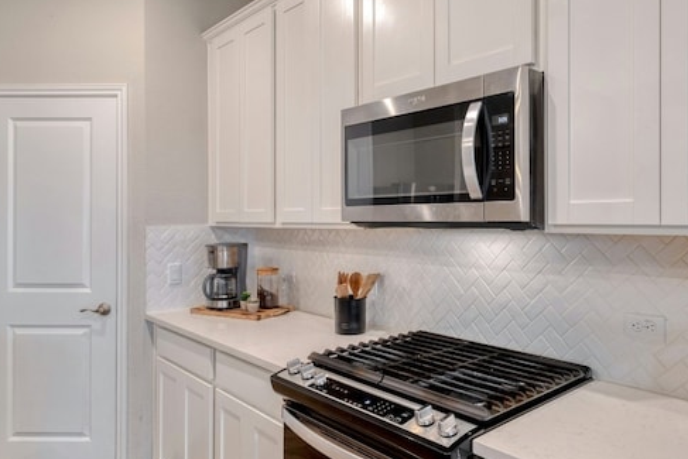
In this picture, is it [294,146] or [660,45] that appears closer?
[660,45]

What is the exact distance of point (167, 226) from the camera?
9.64 ft

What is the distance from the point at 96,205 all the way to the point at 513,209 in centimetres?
238

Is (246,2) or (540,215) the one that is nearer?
(540,215)

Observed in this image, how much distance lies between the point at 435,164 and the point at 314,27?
0.99m

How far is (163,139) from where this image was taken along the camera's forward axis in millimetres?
2901

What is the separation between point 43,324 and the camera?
9.46 feet

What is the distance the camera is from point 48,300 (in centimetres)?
288

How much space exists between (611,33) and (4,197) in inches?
119

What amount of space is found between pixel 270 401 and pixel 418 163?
101 cm

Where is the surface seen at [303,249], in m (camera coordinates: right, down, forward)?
(-0.22, 0.11, 2.78)

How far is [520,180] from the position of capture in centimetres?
131

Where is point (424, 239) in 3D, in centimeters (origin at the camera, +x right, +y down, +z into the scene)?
(34, 4, 210)

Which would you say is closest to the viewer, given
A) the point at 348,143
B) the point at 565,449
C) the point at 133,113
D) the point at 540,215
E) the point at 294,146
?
the point at 565,449

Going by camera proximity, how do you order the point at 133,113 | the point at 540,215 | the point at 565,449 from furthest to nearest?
the point at 133,113
the point at 540,215
the point at 565,449

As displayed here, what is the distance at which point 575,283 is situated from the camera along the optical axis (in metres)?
1.57

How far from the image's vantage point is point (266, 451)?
1.89 metres

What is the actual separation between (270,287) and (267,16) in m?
1.42

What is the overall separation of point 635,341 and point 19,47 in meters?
3.26

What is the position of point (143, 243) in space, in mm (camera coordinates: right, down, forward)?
(-1093, 74, 2860)

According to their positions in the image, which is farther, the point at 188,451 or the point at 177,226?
the point at 177,226

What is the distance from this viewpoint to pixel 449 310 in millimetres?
2000

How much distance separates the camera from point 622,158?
46.1 inches
